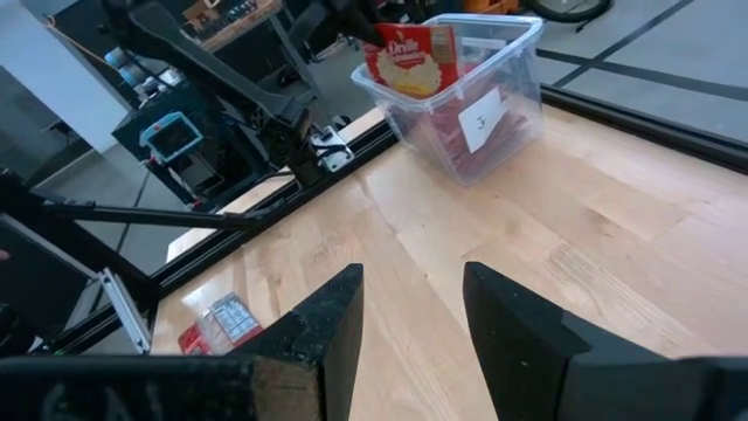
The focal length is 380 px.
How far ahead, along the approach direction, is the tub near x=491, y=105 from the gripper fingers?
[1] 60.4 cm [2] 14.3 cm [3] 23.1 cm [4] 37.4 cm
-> 4
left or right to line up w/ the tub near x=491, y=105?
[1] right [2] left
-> 1
